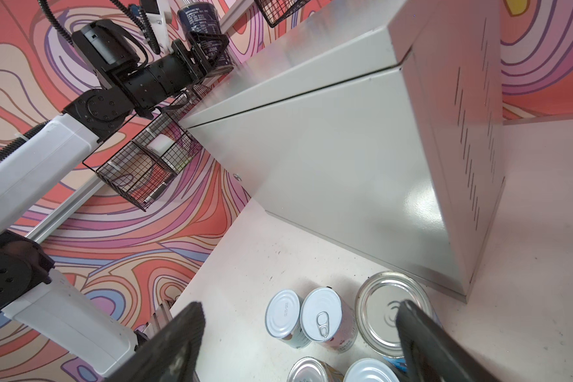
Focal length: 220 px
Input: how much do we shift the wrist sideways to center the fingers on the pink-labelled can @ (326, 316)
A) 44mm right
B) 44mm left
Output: A)
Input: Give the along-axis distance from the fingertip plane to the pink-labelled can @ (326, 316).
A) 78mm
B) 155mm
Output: B)
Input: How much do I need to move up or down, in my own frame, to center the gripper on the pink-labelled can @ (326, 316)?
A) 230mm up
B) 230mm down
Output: B)
